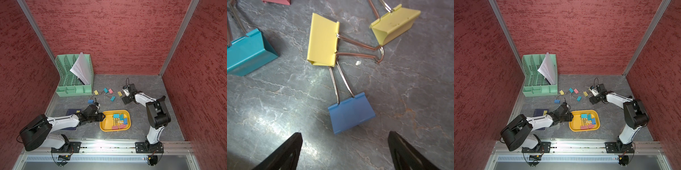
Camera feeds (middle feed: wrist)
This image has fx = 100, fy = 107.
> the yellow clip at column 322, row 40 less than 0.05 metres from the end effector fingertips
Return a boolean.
False
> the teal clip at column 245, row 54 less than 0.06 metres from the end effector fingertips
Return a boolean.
False
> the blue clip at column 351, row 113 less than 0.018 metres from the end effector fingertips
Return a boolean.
False
